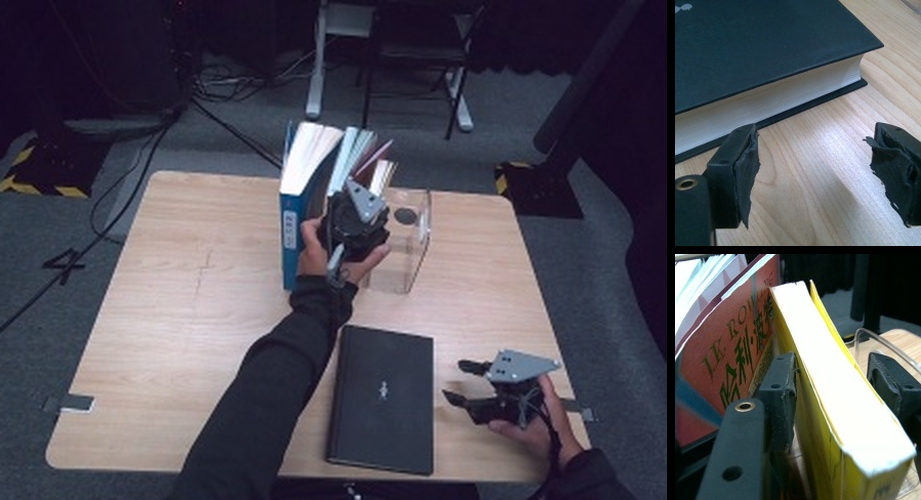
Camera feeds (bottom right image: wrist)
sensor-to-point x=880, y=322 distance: 1.47 metres
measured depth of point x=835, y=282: 2.37 metres
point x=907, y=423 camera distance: 0.08 metres
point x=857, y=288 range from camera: 1.34 metres
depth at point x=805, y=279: 2.18 metres
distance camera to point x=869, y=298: 1.32 metres
